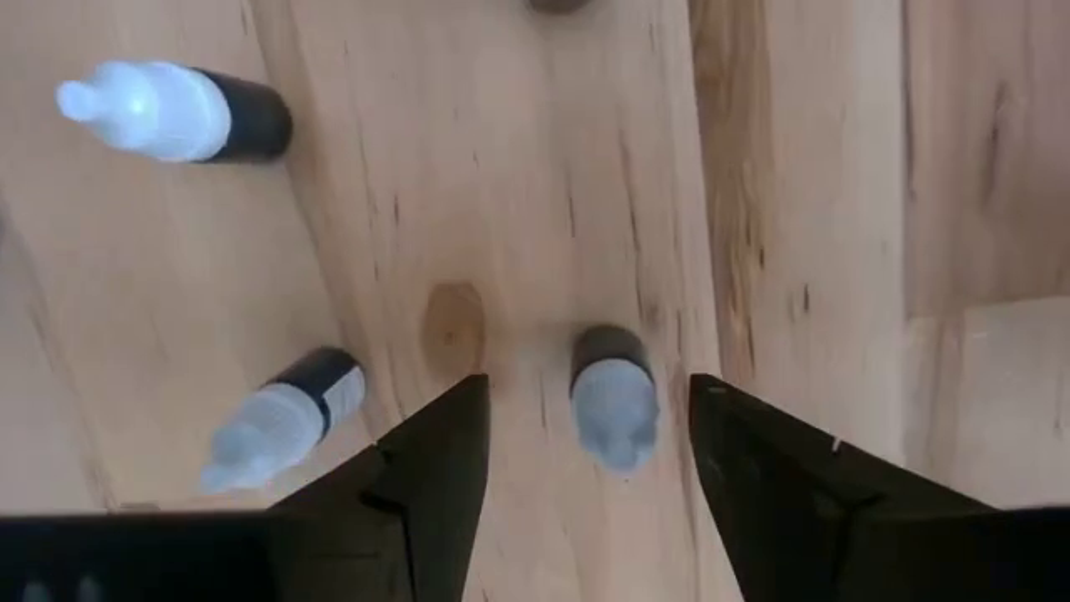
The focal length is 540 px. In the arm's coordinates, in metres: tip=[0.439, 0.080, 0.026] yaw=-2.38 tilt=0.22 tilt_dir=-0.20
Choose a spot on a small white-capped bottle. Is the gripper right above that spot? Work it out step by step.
Small white-capped bottle: pixel (614, 392)
Where the gripper would land: (596, 395)
Error right in the image ~ 0.004 m
Error up in the image ~ 0.003 m
Image right, in the arm's axes = (cos(yaw), sin(yaw)) = (cos(-2.38), sin(-2.38)) = (-0.724, -0.690)
Image up, in the arm's axes = (-sin(yaw), cos(yaw)) = (0.690, -0.724)
Move = error right * image right + error up * image up = 0.004 * (-0.724, -0.690) + 0.003 * (0.690, -0.724) = (-0.001, -0.005) m
Goal = tip + move = (0.439, 0.080) + (-0.001, -0.005) = (0.438, 0.075) m
Length of the move = sqrt((-0.001)**2 + (-0.005)**2) = 0.005 m
Lined up (within 0.02 m)? 0.005 < 0.02, so yes
